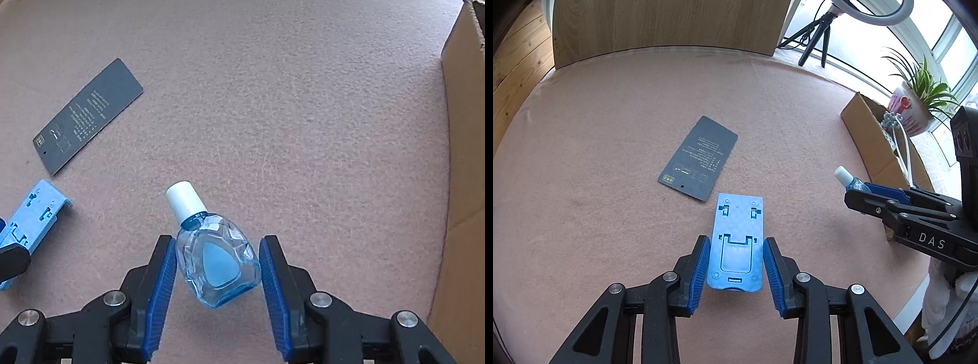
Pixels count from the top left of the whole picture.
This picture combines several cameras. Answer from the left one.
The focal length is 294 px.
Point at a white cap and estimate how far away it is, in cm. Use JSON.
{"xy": [186, 198], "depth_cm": 13.0}
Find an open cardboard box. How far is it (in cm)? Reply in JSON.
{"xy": [467, 171], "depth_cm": 11.5}
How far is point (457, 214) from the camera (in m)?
0.117
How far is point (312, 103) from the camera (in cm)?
17.7
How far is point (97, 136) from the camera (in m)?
0.195
